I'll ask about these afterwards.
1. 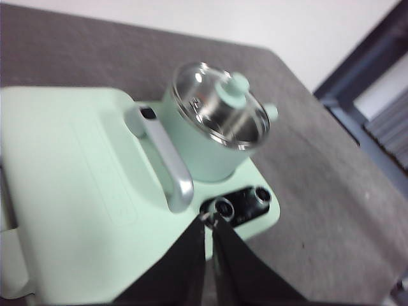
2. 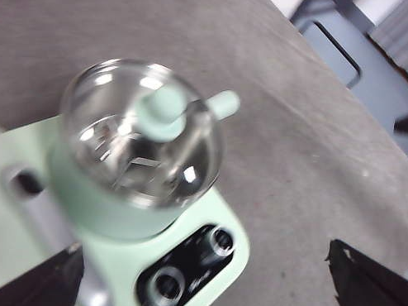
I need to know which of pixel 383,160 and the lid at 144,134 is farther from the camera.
Pixel 383,160
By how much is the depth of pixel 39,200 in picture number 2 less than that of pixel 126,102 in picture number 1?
110 mm
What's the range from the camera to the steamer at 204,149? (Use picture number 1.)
363 mm
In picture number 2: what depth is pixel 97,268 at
279 mm
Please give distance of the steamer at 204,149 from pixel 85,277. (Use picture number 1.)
189 mm
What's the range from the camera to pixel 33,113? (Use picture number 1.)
314 mm
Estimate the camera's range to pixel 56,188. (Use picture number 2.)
356 mm
